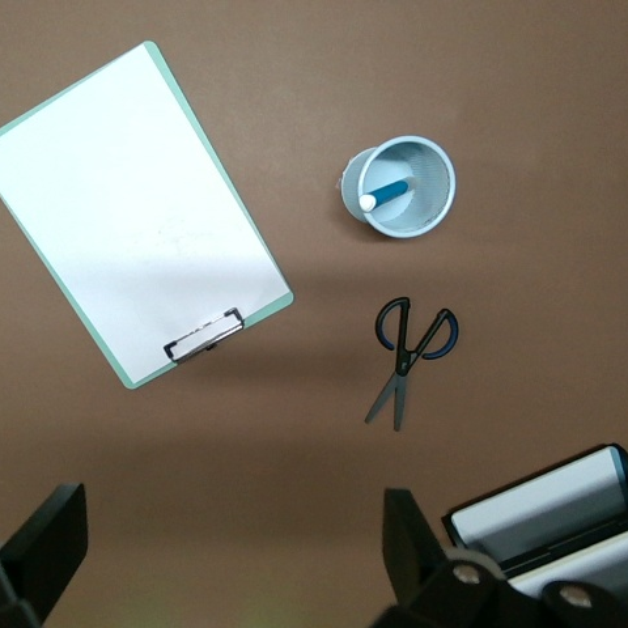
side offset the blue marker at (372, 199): Right: 10 centimetres.
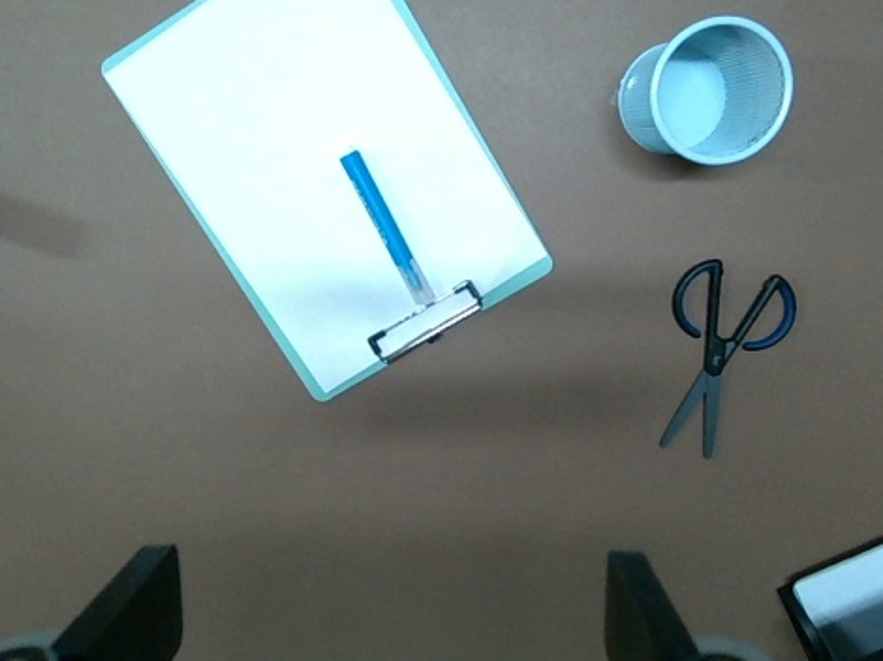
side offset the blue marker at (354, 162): Left: 6 centimetres.
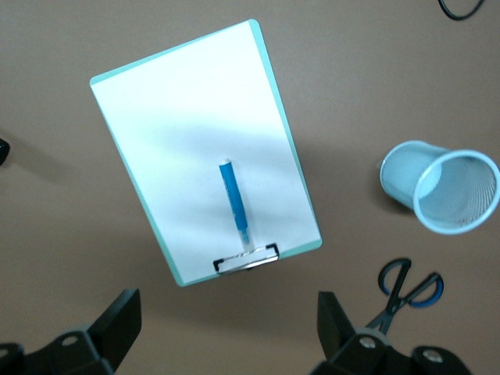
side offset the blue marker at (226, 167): Left: 2 centimetres.
